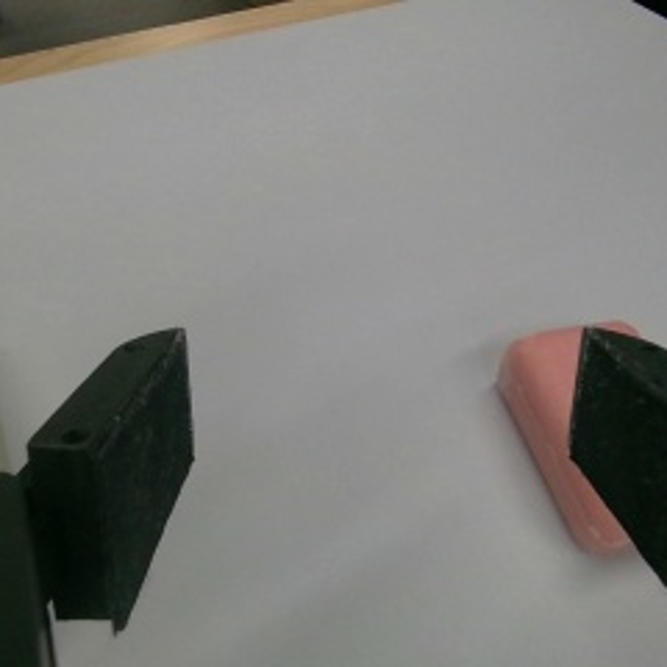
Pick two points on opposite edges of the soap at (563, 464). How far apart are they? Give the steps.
Actual size: about 7.3 cm
Edges: (534, 333), (581, 542)
Size in pixels = sqrt((581 - 534)^2 + (542 - 333)^2) = 214 px
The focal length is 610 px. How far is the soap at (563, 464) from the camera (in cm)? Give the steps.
Distance = focal length * actual size / size in pixels = 610 * 7.3 / 214 = 20.8 cm
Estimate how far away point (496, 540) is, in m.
0.20
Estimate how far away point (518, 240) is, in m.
0.29
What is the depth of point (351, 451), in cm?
21.7
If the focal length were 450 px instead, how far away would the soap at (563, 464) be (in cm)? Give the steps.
Distance = focal length * actual size / size in pixels = 450 * 7.3 / 214 = 15.4 cm
